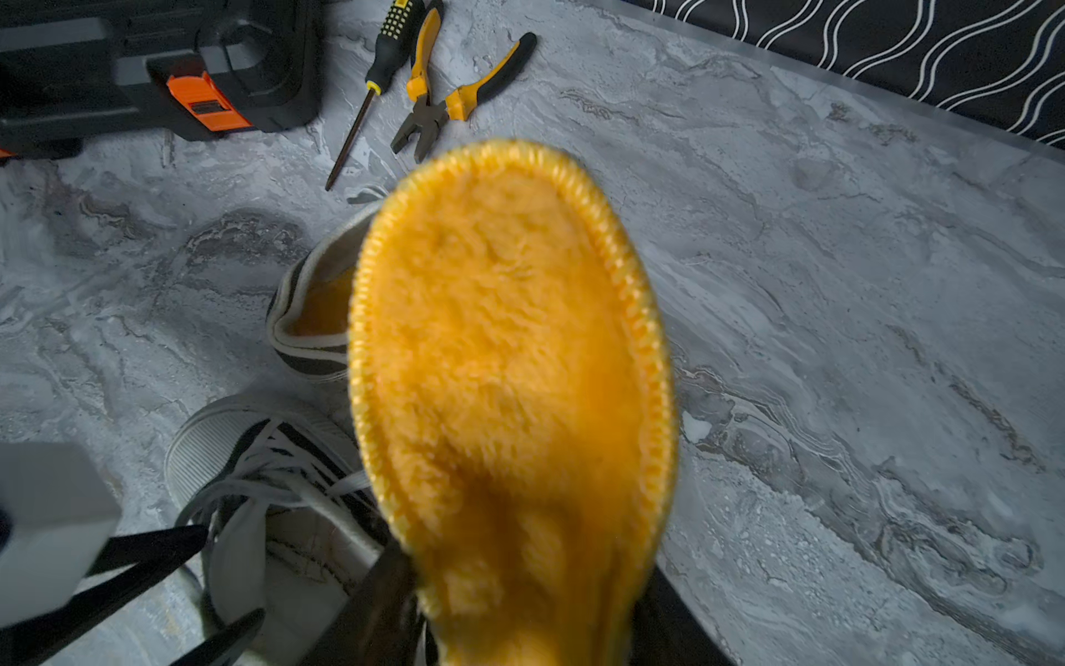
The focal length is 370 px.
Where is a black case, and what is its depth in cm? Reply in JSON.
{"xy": [90, 59], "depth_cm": 29.5}
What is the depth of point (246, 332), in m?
0.302
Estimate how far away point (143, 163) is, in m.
0.341
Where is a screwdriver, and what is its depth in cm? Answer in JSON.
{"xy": [401, 24], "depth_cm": 33.6}
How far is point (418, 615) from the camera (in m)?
0.084
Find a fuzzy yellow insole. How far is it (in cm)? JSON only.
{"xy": [512, 394], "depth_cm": 7.7}
